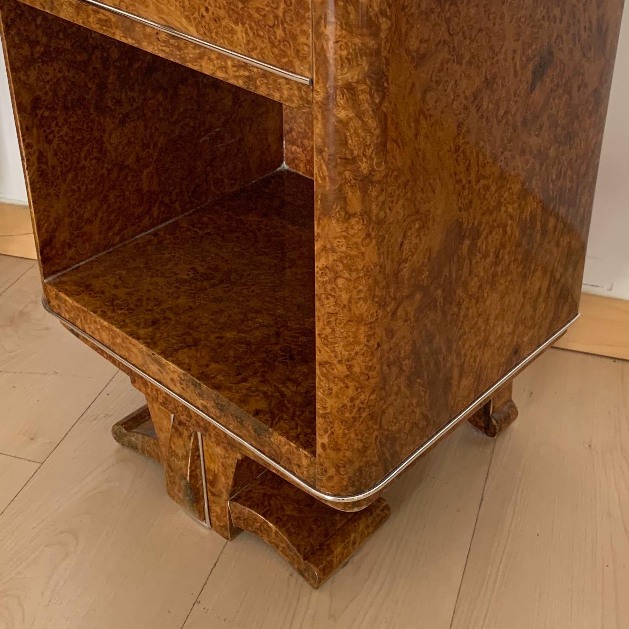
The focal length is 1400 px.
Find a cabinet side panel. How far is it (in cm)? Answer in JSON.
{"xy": [464, 132], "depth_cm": 109.1}
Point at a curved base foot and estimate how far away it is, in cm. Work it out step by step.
Location: (244, 491)
Endpoints: (120, 421), (350, 554)
Span in the image = √((350 − 120)² + (554 − 421)²) = 266 px
Real span ≈ 25.1 cm
Depth = focal length × real span ÷ span in the image = 1400 × 25.1 ÷ 266 = 132.1 cm
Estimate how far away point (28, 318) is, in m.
1.710
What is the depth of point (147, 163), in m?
1.443
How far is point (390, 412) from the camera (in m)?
1.134
